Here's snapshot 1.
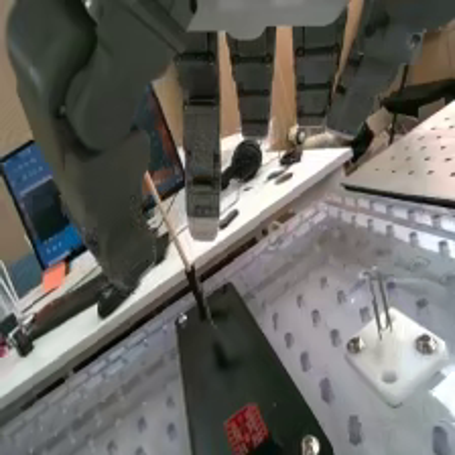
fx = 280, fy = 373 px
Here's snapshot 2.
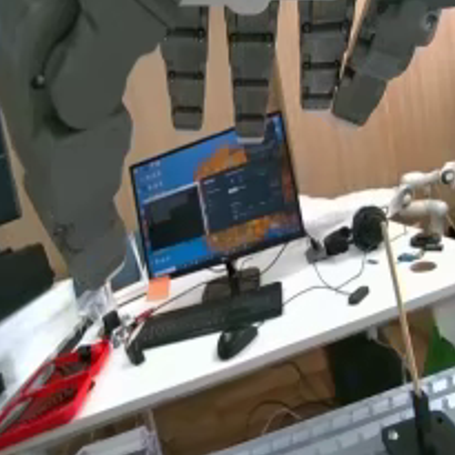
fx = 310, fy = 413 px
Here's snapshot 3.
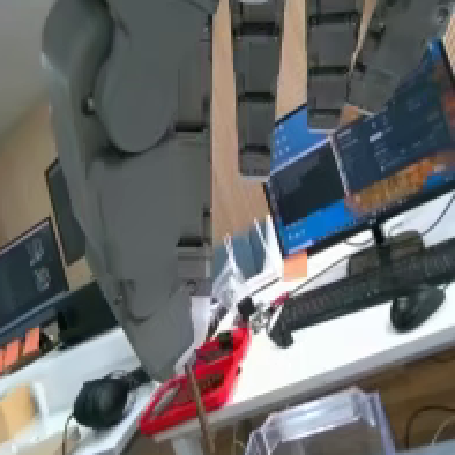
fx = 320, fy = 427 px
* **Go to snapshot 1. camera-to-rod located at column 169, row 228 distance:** 26.2 centimetres
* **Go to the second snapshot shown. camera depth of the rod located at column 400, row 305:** 28.3 centimetres
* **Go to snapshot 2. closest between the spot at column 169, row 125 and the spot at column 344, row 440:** the spot at column 344, row 440
